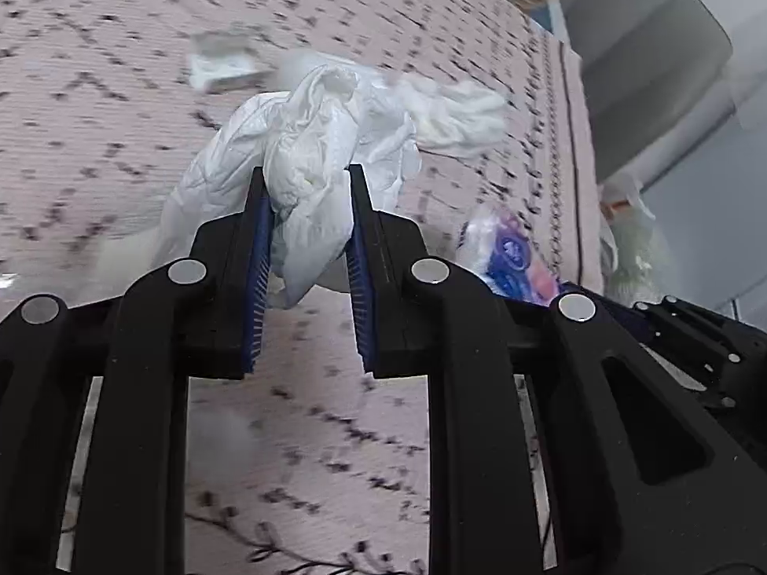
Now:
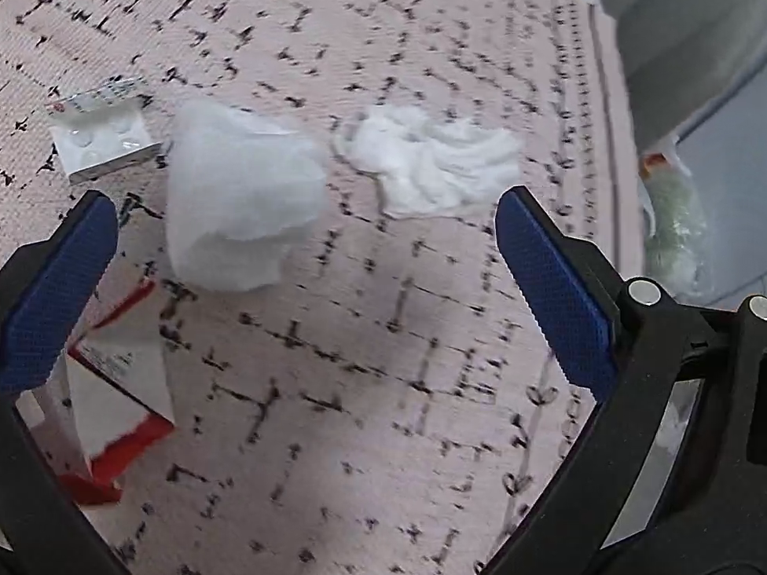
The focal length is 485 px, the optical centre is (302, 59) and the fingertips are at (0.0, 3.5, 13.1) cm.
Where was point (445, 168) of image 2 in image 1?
[453, 115]
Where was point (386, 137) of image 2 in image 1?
[412, 92]
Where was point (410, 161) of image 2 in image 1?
[429, 108]
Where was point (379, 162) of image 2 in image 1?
[409, 107]
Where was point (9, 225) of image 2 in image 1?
[154, 115]
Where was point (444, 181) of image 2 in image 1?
[452, 122]
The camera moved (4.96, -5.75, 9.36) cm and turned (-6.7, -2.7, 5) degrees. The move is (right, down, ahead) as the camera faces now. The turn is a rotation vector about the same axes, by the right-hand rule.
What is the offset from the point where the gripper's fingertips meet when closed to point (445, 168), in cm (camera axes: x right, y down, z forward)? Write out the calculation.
Match in image 1: (453, 115)
Lens distortion: small
Corrected for the turn = (453, 115) rotated by (6.7, 2.7, -5) degrees = (480, 44)
Shift in y = 44 − 168 = -124 px
Pixels from centre = 44 − 59 = -15 px
Depth = (focal length × move down − pixels from centre × move ahead) ÷ shift = (485 × (-5.75) − (-15) × 9.36) ÷ (-124) = (-2788.75 − (-140.4)) ÷ (-124) = -2648.35 ÷ (-124) = 21.4 cm
Right of the camera ≈ 6.6 cm
Down from the camera ≈ 5.0 cm
Offset = (right, down, depth) − fingertips = (6.6, 5.0, 21.4) − (0.0, 3.5, 13.1) = (6.6, 1.5, 8.3) cm
Between the fingers? no
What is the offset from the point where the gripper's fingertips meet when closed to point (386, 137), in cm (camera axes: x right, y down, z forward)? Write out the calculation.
Match in image 1: (412, 92)
Lens distortion: small
Corrected for the turn = (412, 92) rotated by (6.7, 2.7, -5) degrees = (436, 24)
Shift in y = 24 − 137 = -113 px
Pixels from centre = 24 − 59 = -35 px
Depth = (focal length × move down − pixels from centre × move ahead) ÷ shift = (485 × (-5.75) − (-35) × 9.36) ÷ (-113) = (-2788.75 − (-327.6)) ÷ (-113) = -2461.15 ÷ (-113) = 21.8 cm
Right of the camera = (x − centre x) × depth ÷ focal length = (386 − 302) × 21.8 ÷ 485 = 3.8 cm
Down from the camera = (y − centre y) × depth ÷ focal length = (137 − 59) × 21.8 ÷ 485 = 3.5 cm
Offset = (right, down, depth) − fingertips = (3.8, 3.5, 21.8) − (0.0, 3.5, 13.1) = (3.8, 0.0, 8.7) cm
Between the fingers? no
